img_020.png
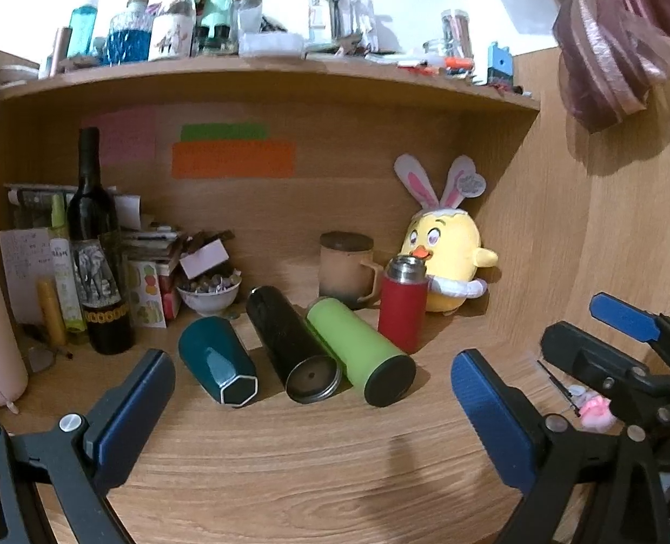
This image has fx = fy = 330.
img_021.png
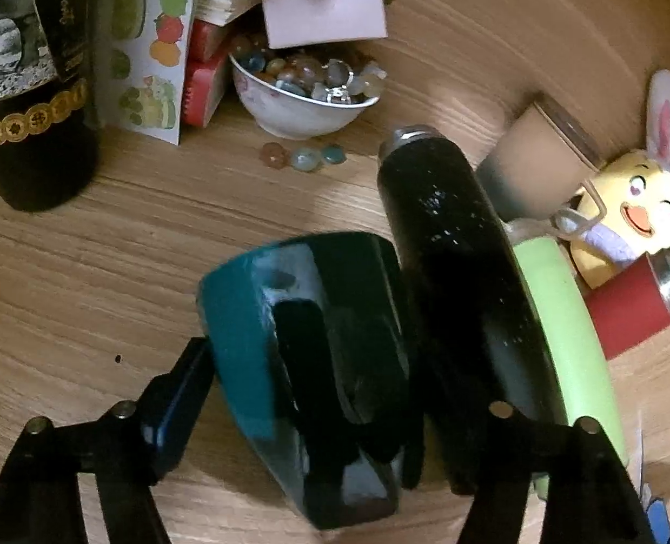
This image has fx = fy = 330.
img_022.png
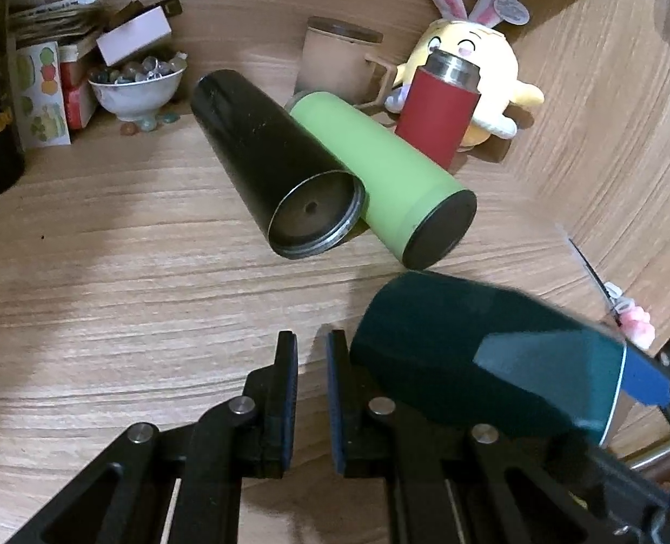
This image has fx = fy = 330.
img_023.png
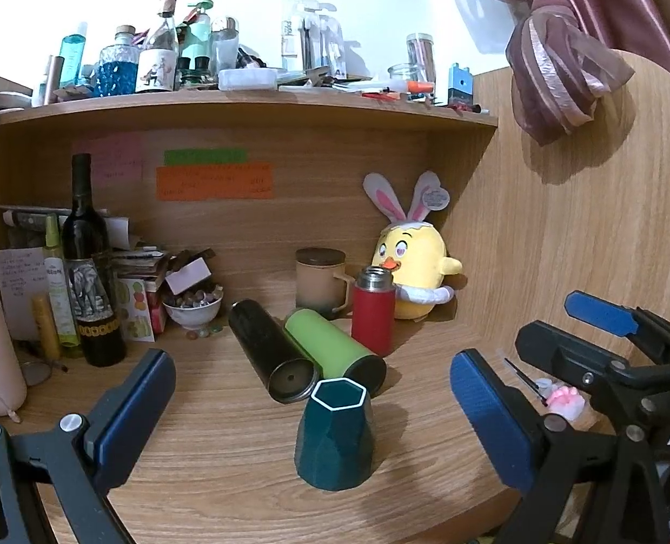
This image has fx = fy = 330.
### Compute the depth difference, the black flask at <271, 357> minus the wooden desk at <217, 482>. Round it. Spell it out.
Thirteen centimetres.

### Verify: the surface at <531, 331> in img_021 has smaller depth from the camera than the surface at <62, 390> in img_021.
No.

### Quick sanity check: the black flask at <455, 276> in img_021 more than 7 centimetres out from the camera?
Yes.

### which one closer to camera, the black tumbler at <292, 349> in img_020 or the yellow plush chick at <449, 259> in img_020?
The black tumbler.

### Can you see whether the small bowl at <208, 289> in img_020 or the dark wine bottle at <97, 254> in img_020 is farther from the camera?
The small bowl.

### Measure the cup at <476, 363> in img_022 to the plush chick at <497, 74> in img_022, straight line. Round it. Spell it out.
Thirty-seven centimetres.

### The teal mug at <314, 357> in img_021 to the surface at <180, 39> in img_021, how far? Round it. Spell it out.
Sixteen centimetres.

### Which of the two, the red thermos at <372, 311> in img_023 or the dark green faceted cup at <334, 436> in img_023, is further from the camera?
The red thermos.

